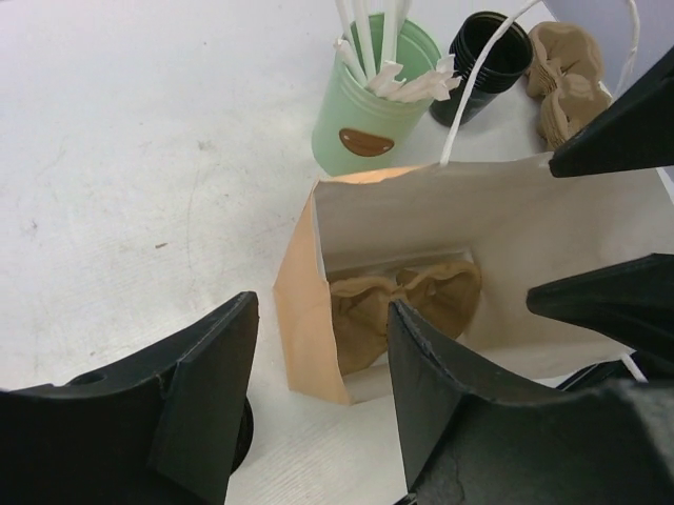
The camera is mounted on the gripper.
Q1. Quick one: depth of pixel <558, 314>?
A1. 176 millimetres

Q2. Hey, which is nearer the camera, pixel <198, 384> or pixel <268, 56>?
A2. pixel <198, 384>

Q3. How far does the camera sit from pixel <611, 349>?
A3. 275 millimetres

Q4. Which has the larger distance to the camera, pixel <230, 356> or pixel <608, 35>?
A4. pixel <608, 35>

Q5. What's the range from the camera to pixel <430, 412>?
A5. 83 millimetres

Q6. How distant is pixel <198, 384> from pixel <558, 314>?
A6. 152 millimetres

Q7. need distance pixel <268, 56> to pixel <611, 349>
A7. 502 millimetres

